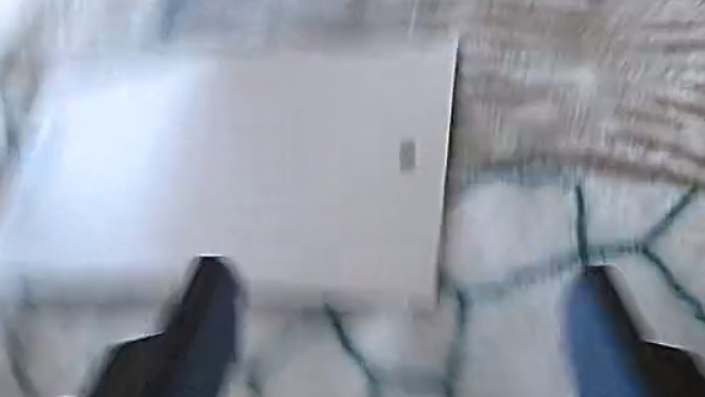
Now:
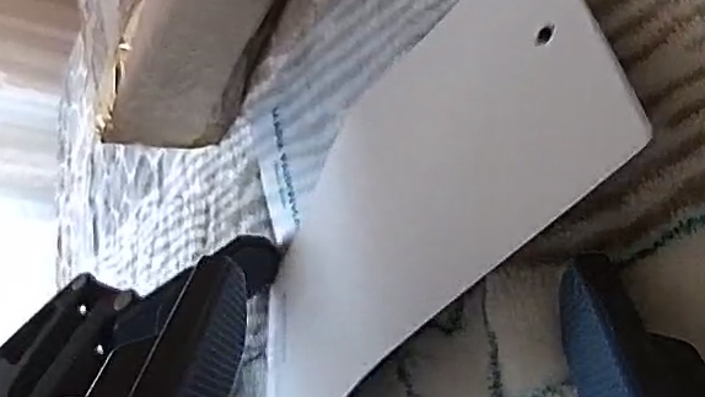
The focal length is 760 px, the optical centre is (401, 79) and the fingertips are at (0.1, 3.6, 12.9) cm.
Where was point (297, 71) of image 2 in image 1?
out of view
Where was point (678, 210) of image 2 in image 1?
[534, 162]
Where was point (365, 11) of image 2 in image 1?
out of view
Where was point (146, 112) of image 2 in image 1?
out of view
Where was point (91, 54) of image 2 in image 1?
out of view
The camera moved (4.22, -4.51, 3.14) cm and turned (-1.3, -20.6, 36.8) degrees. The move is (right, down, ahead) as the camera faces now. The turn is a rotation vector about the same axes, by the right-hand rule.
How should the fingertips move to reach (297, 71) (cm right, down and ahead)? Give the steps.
In image 1: out of view, so can't triangulate
Depth by eye: about 23.2 cm
Right of the camera = (x - centre x) * depth / focal length = (297 - 401) * 23.2 / 760 = -3.2 cm
Down from the camera = (y - centre y) * depth / focal length = (71 - 79) * 23.2 / 760 = -0.2 cm
From the fingertips = (right, down, depth) - fingertips = (-3.2, -0.2, 23.2) - (0.1, 3.6, 12.9) = (-3.3, -3.8, 10.3) cm
Between the fingers? no
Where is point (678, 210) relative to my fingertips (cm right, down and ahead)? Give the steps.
In image 1: (534, 162)
Lens distortion: large, but it has little effect on this depth
Corrected for the turn = (534, 162) rotated by (1.3, 20.6, -36.8) degrees = (851, -48)
Disparity in y = -48 - 210 = -258 px
Pixels from centre = -48 - 79 = -127 px
Depth = (focal length * move down - pixels from centre * move ahead) / disparity = (760 * (-4.51) - (-127) * 3.14) / (-258) = (-3427.6 - (-398.78)) / (-258) = -3028.82 / (-258) = 11.7 cm
Right of the camera: about 4.5 cm
Down from the camera: about 2.1 cm
From the fingertips = (right, down, depth) - fingertips = (4.5, 2.1, 11.7) - (0.1, 3.6, 12.9) = (4.4, -1.5, -1.2) cm
Between the fingers? maybe
